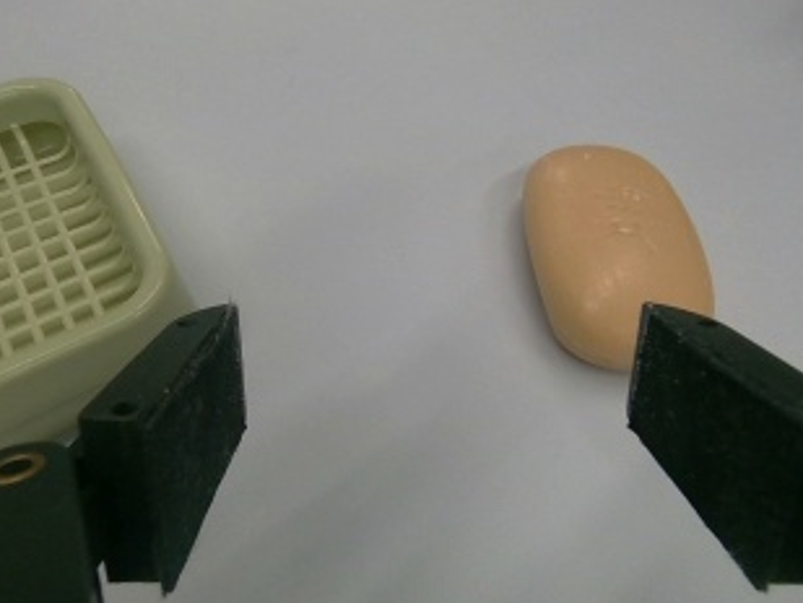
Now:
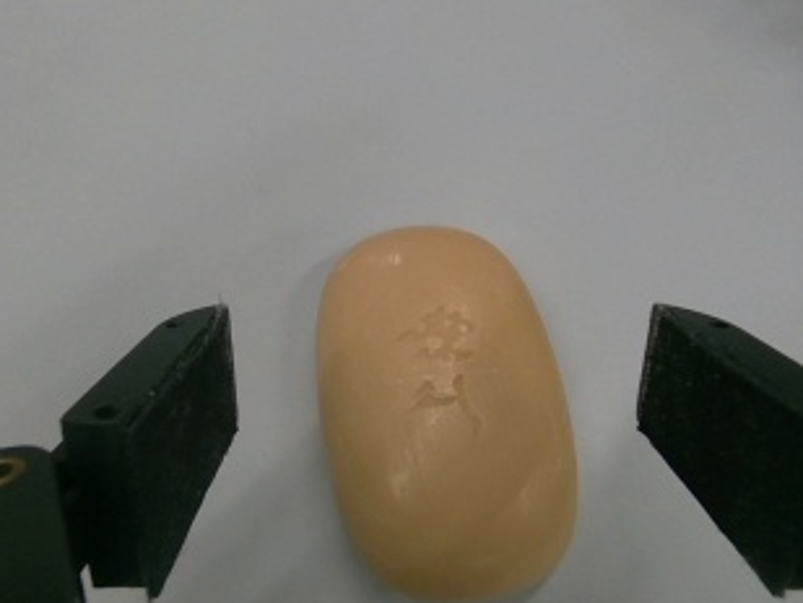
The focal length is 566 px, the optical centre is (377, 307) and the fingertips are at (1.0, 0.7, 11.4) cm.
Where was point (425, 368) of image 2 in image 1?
[614, 214]
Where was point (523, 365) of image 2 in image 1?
[679, 224]
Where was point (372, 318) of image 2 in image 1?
[572, 186]
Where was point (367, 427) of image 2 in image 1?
[574, 246]
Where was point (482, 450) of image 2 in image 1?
[655, 265]
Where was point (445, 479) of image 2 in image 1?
[631, 278]
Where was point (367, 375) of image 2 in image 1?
[572, 217]
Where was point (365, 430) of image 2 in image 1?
[572, 247]
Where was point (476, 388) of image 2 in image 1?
[648, 231]
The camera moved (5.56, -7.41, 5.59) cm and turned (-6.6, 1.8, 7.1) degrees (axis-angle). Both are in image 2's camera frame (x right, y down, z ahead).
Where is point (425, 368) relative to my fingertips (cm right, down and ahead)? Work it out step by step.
Match in image 1: (614, 214)
Lens distortion: small
Without the rotation = (614, 214) rotated by (6.6, -1.8, -7.1) degrees = (582, 119)
Parallax in y = 119 − 368 = -249 px
Pixels from centre = 119 − 307 = -188 px
Depth = (focal length × move down − pixels from centre × move ahead) ÷ parallax = (566 × (-7.41) − (-188) × 5.59) ÷ (-249) = (-4194.06 − (-1050.92)) ÷ (-249) = -3143.14 ÷ (-249) = 12.6 cm
Right of the camera = (x − centre x) × depth ÷ focal length = (425 − 377) × 12.6 ÷ 566 = 1.1 cm
Down from the camera = (y − centre y) × depth ÷ focal length = (368 − 307) × 12.6 ÷ 566 = 1.4 cm
Offset = (right, down, depth) − fingertips = (1.1, 1.4, 12.6) − (1.0, 0.7, 11.4) = (0.1, 0.7, 1.2) cm
Would the fingertips close on that exact spot? maybe
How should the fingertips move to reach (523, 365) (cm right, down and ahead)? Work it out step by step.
Match in image 1: (679, 224)
Lens distortion: small
Without the rotation = (679, 224) rotated by (6.6, -1.8, -7.1) degrees = (648, 122)
Parallax in y = 122 − 365 = -243 px
Pixels from centre = 122 − 307 = -185 px
Depth = (focal length × move down − pixels from centre × move ahead) ÷ parallax = (566 × (-7.41) − (-185) × 5.59) ÷ (-243) = (-4194.06 − (-1034.15)) ÷ (-243) = -3159.91 ÷ (-243) = 13.0 cm
Right of the camera = (x − centre x) × depth ÷ focal length = (523 − 377) × 13.0 ÷ 566 = 3.4 cm
Down from the camera = (y − centre y) × depth ÷ focal length = (365 − 307) × 13.0 ÷ 566 = 1.3 cm
Offset = (right, down, depth) − fingertips = (3.4, 1.3, 13.0) − (1.0, 0.7, 11.4) = (2.4, 0.6, 1.6) cm
Would the fingertips close on that exact spot? maybe
